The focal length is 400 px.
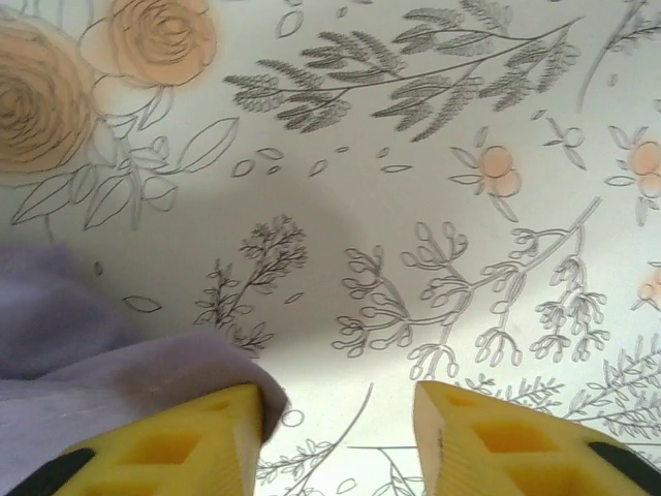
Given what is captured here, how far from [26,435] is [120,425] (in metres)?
0.021

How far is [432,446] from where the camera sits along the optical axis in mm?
79

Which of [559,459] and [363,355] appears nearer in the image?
[559,459]

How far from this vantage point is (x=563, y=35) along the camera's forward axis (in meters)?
0.128

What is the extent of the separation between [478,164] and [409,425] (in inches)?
3.43

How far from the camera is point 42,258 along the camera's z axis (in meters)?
0.106

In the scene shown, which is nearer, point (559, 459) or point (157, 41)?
point (559, 459)

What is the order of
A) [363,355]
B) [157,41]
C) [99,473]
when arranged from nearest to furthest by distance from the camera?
[99,473], [157,41], [363,355]

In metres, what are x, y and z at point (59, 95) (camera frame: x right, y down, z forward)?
(-0.071, -0.039, 0.103)

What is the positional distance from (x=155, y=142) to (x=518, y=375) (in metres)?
0.137

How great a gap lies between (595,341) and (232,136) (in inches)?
5.54

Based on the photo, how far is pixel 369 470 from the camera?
13.1cm

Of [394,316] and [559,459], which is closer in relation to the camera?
[559,459]

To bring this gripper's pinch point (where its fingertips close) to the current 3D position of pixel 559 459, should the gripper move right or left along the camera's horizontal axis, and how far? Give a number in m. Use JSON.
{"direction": "right", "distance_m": 0.032}

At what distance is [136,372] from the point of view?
93 mm

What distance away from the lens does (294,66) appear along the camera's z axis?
0.113 meters

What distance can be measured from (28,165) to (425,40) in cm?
11.5

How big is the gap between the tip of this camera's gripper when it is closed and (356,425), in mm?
42

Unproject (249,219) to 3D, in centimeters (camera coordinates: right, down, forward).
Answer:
(-2.4, -0.8, 11.5)

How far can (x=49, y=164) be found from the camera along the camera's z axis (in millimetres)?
104

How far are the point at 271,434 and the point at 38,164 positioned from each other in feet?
0.298

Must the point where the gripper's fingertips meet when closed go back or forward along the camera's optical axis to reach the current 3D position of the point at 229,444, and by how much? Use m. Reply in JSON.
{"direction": "back", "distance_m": 0.025}

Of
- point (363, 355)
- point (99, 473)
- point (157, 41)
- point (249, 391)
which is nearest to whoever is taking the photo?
point (99, 473)

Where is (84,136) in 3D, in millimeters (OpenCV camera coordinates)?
(-66, -29, 105)

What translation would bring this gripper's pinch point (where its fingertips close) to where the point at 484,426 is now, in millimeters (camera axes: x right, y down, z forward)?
(26, -4, -23)

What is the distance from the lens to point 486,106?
0.411ft

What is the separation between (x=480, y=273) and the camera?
0.131 meters
